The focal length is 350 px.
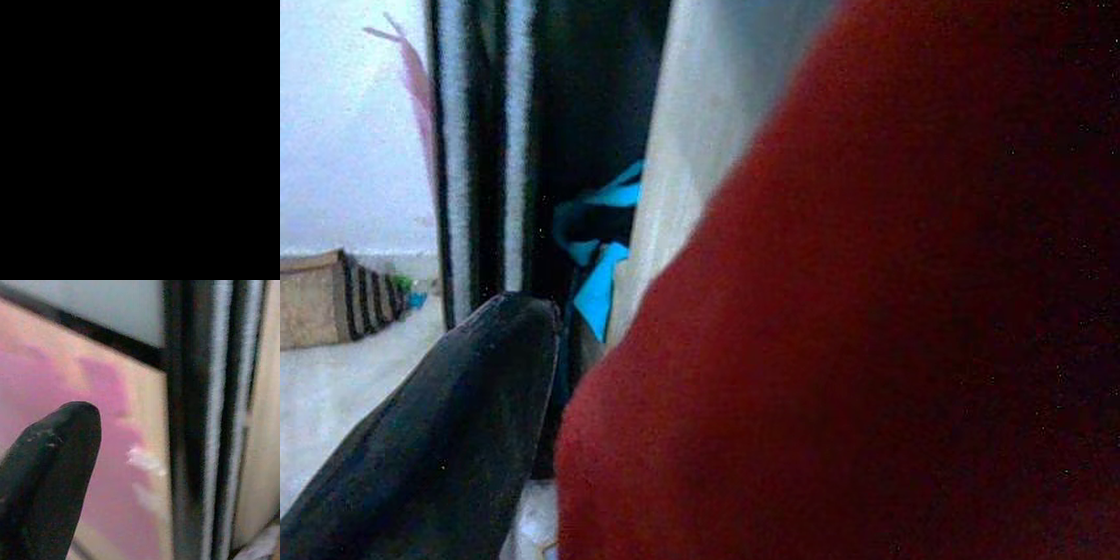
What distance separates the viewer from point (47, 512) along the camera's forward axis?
0.07m

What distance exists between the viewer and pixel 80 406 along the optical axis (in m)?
0.09

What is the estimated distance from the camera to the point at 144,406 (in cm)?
25.0

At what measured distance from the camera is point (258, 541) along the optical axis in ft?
1.66

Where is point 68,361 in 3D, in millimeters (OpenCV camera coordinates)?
(-59, -49, 299)

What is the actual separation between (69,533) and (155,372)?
151 millimetres

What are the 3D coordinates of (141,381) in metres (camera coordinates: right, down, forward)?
(0.002, -0.026, 0.236)

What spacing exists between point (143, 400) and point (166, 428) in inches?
1.00

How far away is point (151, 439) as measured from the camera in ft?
0.88

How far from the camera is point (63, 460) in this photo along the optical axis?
0.07m

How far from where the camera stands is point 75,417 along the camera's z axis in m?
0.09

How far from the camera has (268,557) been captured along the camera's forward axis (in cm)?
48.0

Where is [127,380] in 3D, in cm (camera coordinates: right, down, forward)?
(-0.9, -2.8, 24.8)

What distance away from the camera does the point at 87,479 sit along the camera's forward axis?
0.09 metres
